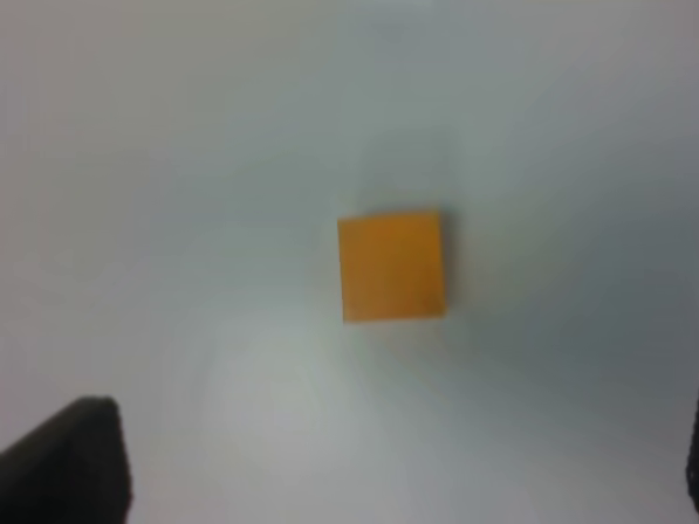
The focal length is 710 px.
Q: How far are the pincers' tips from the orange block? Tell me briefly.
A: The orange block is 15.9 cm away.
